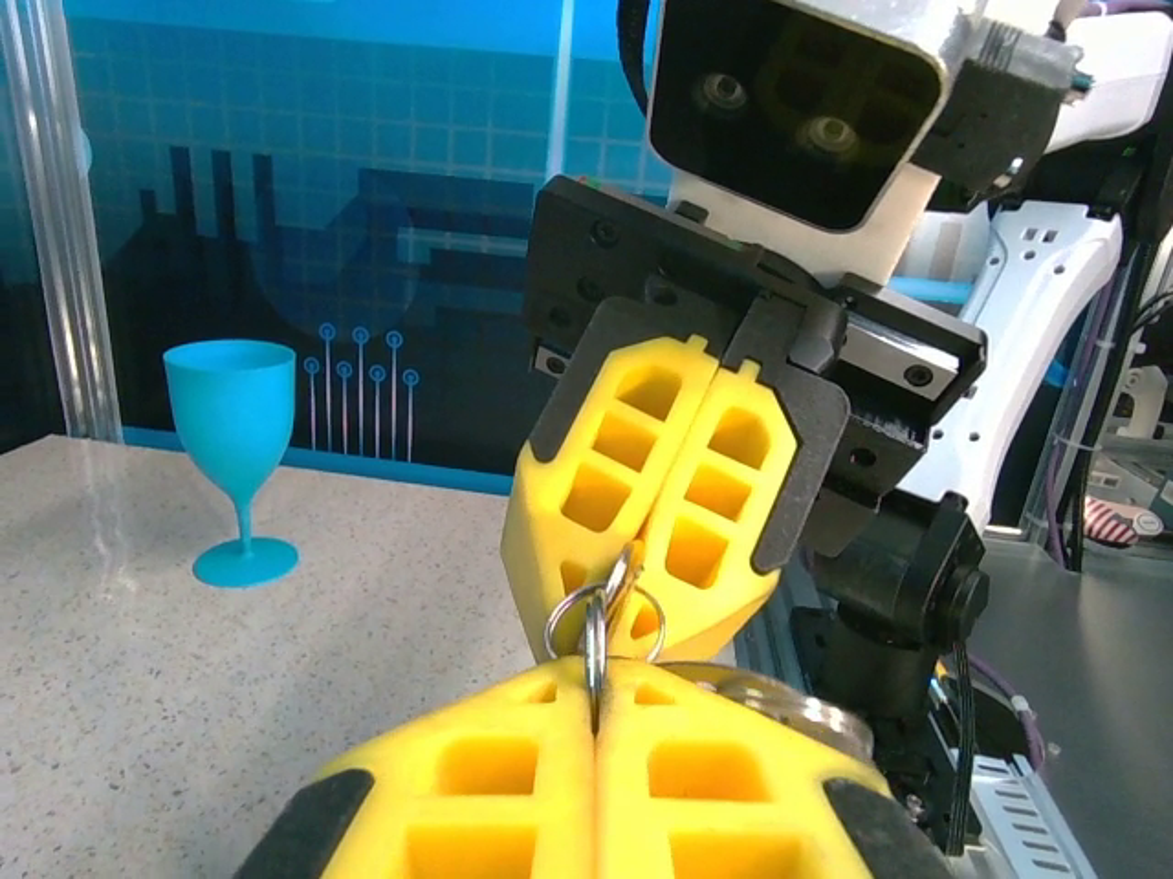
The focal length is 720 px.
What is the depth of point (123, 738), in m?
0.379
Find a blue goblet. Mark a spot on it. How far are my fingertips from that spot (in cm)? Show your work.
Where the fingertips would meet: at (596, 700), depth ≈ 9.3 cm
Blue goblet: at (230, 385), depth ≈ 46.0 cm
Forward = object depth - fingertip depth = 46.0 - 9.3 = 36.7 cm
Right of the fingertips ≈ -23.2 cm
Down from the fingertips ≈ -6.9 cm
Straight-line distance = √(forward² + right² + down²) = √(36.7² + (-23.2)² + (-6.9)²) = 44.0 cm
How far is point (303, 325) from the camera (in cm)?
75.1
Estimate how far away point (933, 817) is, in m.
0.359
